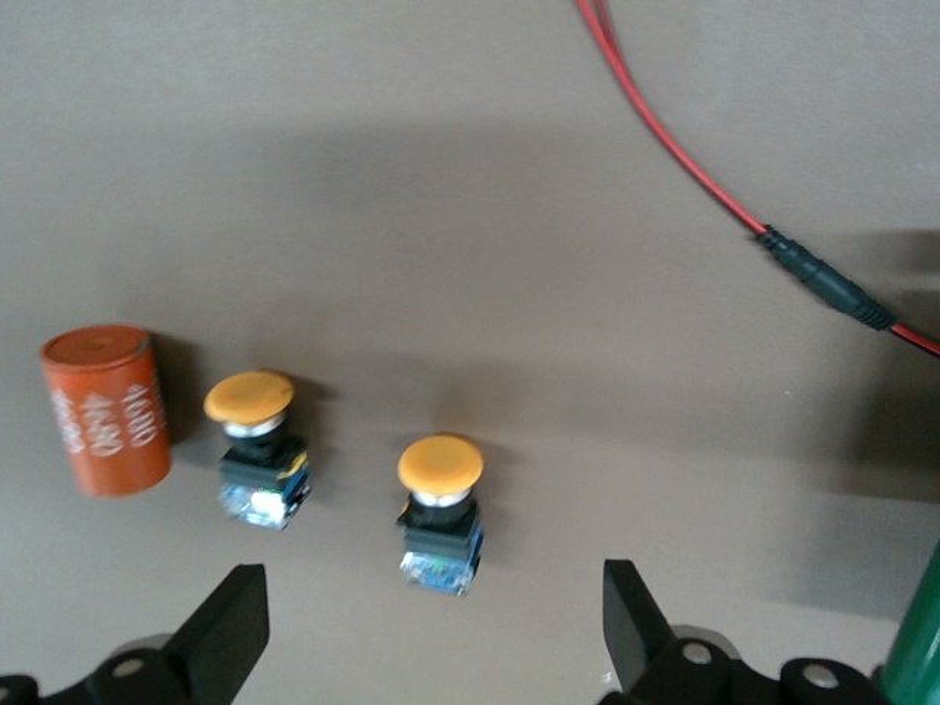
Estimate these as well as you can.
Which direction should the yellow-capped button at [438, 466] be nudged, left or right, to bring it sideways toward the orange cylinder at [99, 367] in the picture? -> left
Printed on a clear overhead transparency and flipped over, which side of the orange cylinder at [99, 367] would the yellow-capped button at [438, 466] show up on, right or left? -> left
